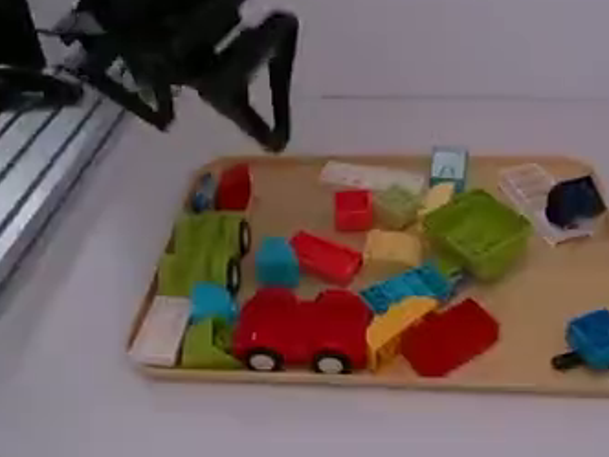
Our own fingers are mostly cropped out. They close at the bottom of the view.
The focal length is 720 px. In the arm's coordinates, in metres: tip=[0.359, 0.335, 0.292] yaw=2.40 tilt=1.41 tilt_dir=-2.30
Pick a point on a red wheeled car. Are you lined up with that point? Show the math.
Red wheeled car: pixel (303, 329)
Where the gripper would land, going straight down: below the picture
Error right in the picture ≈ -0.037 m
Error up in the picture ≈ 0.297 m
Picture right, in the arm's axes = (cos(yaw), sin(yaw)) = (cos(2.40), sin(2.40)) = (-0.737, 0.675)
Picture up, in the arm's axes = (-sin(yaw), cos(yaw)) = (-0.675, -0.737)
Move = error right × picture right + error up × picture up = -0.037 × (-0.737, 0.675) + 0.297 × (-0.675, -0.737) = (-0.173, -0.244) m
Target = tip + move = (0.359, 0.335) + (-0.173, -0.244) = (0.186, 0.091) m
Length of the move = √((-0.173)² + (-0.244)²) = 0.299 m
Lined up (within 0.02 m)? 0.299 ≥ 0.02, so no
